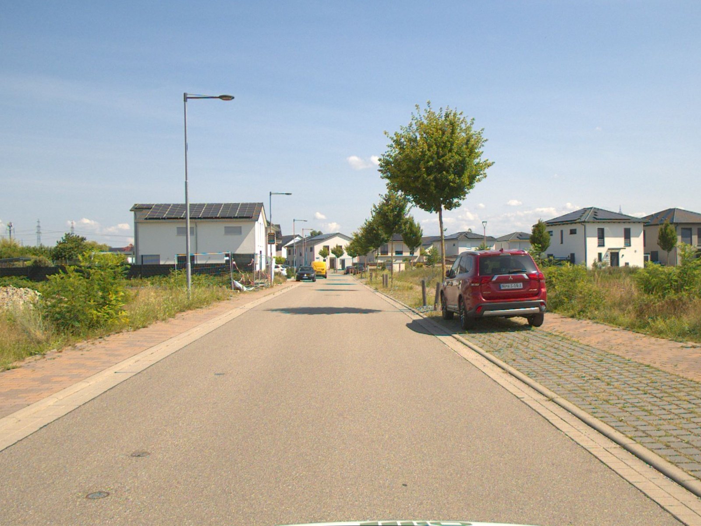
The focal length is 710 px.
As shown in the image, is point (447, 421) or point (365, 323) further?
point (365, 323)

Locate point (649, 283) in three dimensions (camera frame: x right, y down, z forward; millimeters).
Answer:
(7164, 473, 16713)

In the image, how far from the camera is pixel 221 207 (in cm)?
7099

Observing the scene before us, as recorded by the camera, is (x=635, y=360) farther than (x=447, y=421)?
Yes

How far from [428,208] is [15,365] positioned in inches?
539

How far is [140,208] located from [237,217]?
34.0 ft

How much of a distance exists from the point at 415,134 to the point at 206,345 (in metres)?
11.1

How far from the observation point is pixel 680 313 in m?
13.4

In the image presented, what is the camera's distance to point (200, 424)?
6.68m

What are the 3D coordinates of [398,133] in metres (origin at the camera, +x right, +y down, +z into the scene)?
(1.44, -3.73, 21.44)

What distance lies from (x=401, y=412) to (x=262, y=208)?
67.5 m

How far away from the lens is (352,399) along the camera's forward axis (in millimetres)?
7873

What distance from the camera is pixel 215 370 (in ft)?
32.8

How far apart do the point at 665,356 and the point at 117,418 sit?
7695 millimetres

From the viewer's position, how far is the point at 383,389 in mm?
8549

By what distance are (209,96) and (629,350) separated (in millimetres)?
15839

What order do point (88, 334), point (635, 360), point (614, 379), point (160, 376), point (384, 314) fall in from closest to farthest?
point (614, 379)
point (160, 376)
point (635, 360)
point (88, 334)
point (384, 314)

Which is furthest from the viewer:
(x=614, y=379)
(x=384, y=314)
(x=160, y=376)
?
(x=384, y=314)

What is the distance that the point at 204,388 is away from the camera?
28.1ft

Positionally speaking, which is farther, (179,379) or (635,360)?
(635,360)

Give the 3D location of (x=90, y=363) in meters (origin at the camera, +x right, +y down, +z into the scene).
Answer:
(-3.86, 1.41, 10.68)

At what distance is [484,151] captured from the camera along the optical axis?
2225 centimetres

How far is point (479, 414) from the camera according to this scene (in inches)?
281
